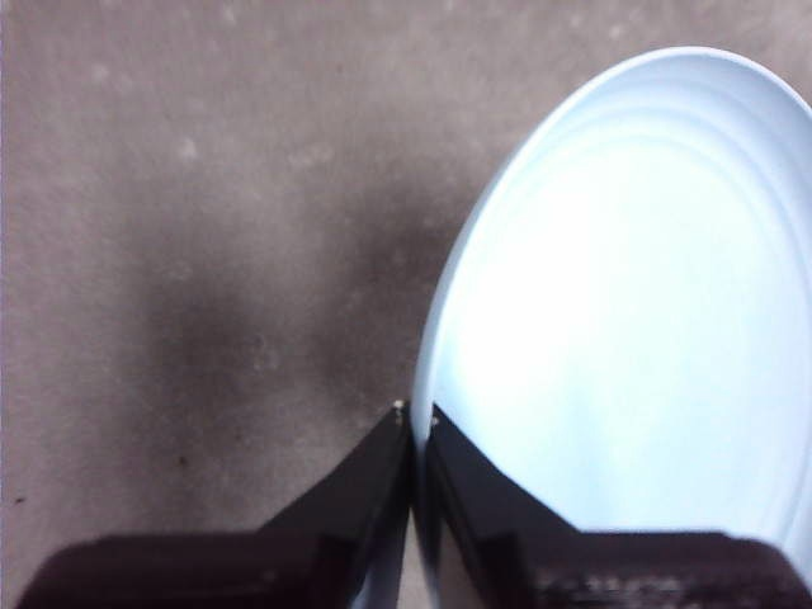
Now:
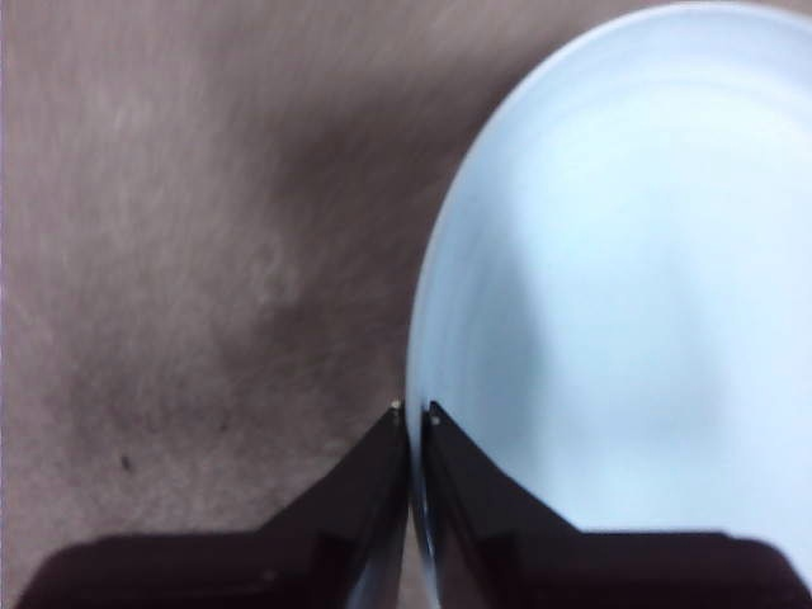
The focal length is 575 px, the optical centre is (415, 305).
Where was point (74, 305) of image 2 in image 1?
[137, 371]
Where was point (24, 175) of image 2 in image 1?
[102, 299]
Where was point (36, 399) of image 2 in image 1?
[115, 426]
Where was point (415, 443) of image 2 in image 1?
on the gripper
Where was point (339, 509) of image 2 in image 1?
on the gripper
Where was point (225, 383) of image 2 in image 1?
[232, 412]
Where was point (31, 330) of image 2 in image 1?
[110, 387]
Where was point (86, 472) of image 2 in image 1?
[149, 467]
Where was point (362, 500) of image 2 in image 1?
on the gripper
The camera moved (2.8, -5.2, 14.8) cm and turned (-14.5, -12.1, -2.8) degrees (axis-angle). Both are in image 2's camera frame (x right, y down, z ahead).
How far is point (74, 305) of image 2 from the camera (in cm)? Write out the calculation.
In image 1: (137, 371)
Lens distortion: small
Without the rotation = (137, 371) rotated by (14.5, 12.1, 2.8) degrees = (275, 215)
Parallax in x = 275 - 74 = 201 px
Pixels from centre = 275 - 415 = -140 px
Depth = (focal length × move right - pixels from centre × move ahead) / parallax = (575 × 2.8 - (-140) × 14.8) / 201 = (1610 - (-2072)) / 201 = 3682 / 201 = 18.3 cm
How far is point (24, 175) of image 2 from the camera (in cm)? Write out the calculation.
In image 1: (102, 299)
Lens distortion: small
Without the rotation = (102, 299) rotated by (14.5, 12.1, 2.8) degrees = (241, 145)
Parallax in x = 241 - 24 = 217 px
Pixels from centre = 241 - 415 = -174 px
Depth = (focal length × move right - pixels from centre × move ahead) / parallax = (575 × 2.8 - (-174) × 14.8) / 217 = (1610 - (-2575.2)) / 217 = 4185.2 / 217 = 19.3 cm
